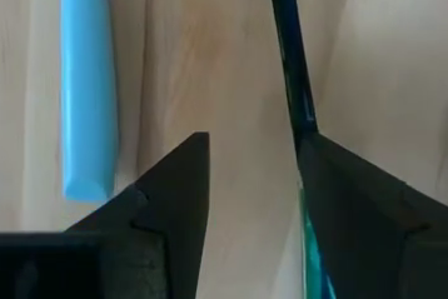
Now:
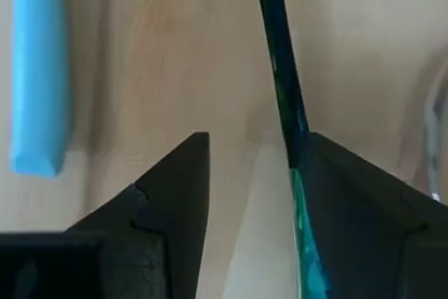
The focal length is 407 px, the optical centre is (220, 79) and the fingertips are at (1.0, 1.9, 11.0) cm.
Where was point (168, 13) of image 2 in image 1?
[209, 34]
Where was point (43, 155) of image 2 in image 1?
[94, 181]
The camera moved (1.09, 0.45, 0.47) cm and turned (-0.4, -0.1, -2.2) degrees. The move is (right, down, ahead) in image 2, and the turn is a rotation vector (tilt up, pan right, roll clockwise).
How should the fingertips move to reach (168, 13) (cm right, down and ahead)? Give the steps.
In image 1: (209, 34)
Lens distortion: small
With the camera's turn undone = (209, 34) rotated by (0.4, 0.1, 2.2) degrees = (211, 31)
Parallax in x = 211 - 168 = 43 px
Pixels from centre = 211 - 220 = -9 px
Depth = (focal length * move right - pixels from centre * move ahead) / parallax = (407 * 1.09 - (-9) * 0.47) / 43 = (443.63 - (-4.23)) / 43 = 447.86 / 43 = 10.4 cm
Right of the camera = (x - centre x) * depth / focal length = (168 - 220) * 10.4 / 407 = -1.3 cm
Down from the camera = (y - centre y) * depth / focal length = (13 - 79) * 10.4 / 407 = -1.7 cm
From the fingertips = (right, down, depth) - fingertips = (-1.3, -1.7, 10.4) - (1.0, 1.9, 11.0) = (-2.3, -3.6, -0.6) cm
Between the fingers? no
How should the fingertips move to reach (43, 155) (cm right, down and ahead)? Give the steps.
In image 1: (94, 181)
Lens distortion: small
With the camera's turn undone = (94, 181) rotated by (0.4, 0.1, 2.2) degrees = (91, 173)
Parallax in x = 91 - 43 = 48 px
Pixels from centre = 91 - 220 = -129 px
Depth = (focal length * move right - pixels from centre * move ahead) / parallax = (407 * 1.09 - (-129) * 0.47) / 48 = (443.63 - (-60.63)) / 48 = 504.26 / 48 = 10.5 cm
Right of the camera = (x - centre x) * depth / focal length = (43 - 220) * 10.5 / 407 = -4.6 cm
Down from the camera = (y - centre y) * depth / focal length = (155 - 79) * 10.5 / 407 = 2.0 cm
From the fingertips = (right, down, depth) - fingertips = (-4.6, 2.0, 10.5) - (1.0, 1.9, 11.0) = (-5.6, 0.1, -0.5) cm
Between the fingers? no
